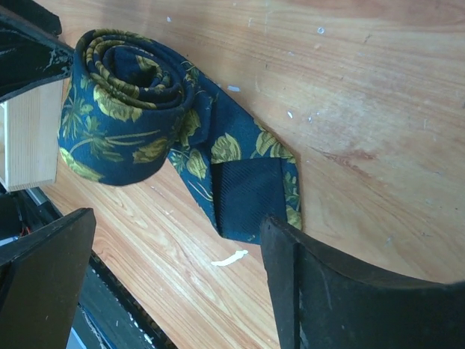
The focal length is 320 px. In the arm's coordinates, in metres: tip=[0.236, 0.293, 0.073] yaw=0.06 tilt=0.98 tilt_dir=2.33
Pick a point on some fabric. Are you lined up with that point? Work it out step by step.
Fabric: pixel (148, 114)
Going straight down, the gripper lands at: (237, 197)
Error right in the image ~ -0.019 m
Error up in the image ~ 0.046 m
Image right, in the arm's axes = (cos(yaw), sin(yaw)) = (cos(0.06), sin(0.06)) = (0.998, 0.060)
Image up, in the arm's axes = (-sin(yaw), cos(yaw)) = (-0.060, 0.998)
Move = error right * image right + error up * image up = -0.019 * (0.998, 0.060) + 0.046 * (-0.060, 0.998) = (-0.022, 0.045) m
New position = tip + move = (0.236, 0.293) + (-0.022, 0.045) = (0.214, 0.338) m
Length of the move = sqrt((-0.022)**2 + 0.045**2) = 0.050 m
Lined up (within 0.02 m)? 0.050 >= 0.02, so no
